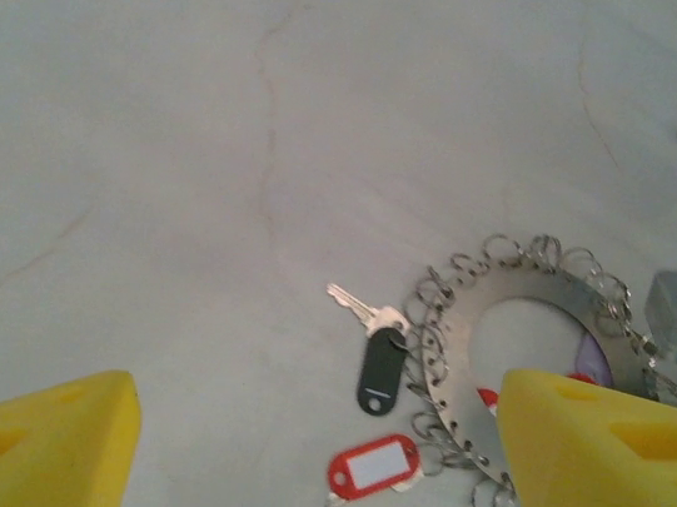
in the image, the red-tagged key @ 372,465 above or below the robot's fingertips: Below
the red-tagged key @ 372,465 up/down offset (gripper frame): Down by 153mm
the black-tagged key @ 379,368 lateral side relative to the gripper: Right
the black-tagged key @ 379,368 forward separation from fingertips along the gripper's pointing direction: 139mm
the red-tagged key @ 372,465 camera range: 250mm
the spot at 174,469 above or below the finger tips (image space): Below
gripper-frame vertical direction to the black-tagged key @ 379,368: Down
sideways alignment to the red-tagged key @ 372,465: Right by 29mm
